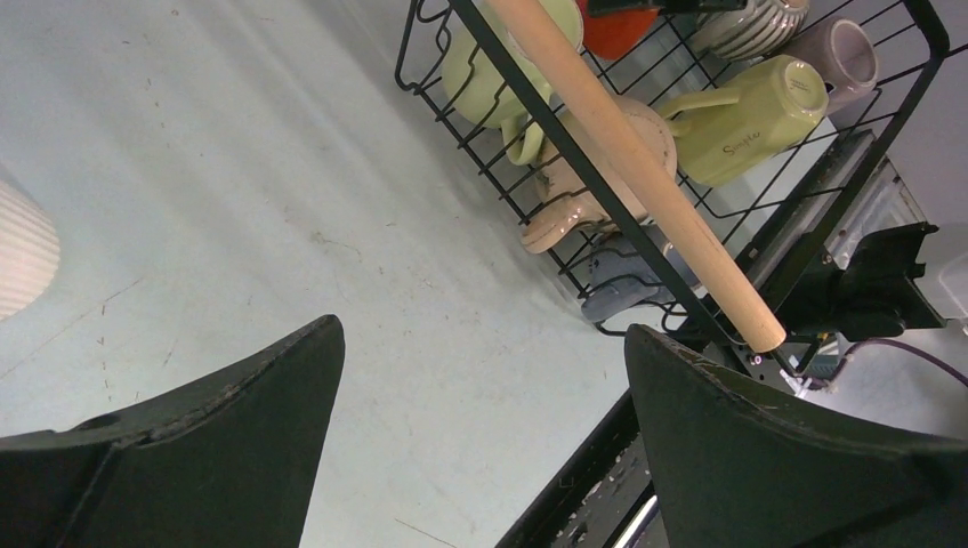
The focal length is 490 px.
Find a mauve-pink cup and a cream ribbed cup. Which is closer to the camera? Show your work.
Mauve-pink cup: at (847, 51), depth ≈ 47.1 cm
Cream ribbed cup: at (21, 260), depth ≈ 25.5 cm
Comparison: 25.5 < 47.1
Closer to the camera: cream ribbed cup
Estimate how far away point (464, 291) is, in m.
0.40
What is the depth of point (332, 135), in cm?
37.6
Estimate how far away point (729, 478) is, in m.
0.09
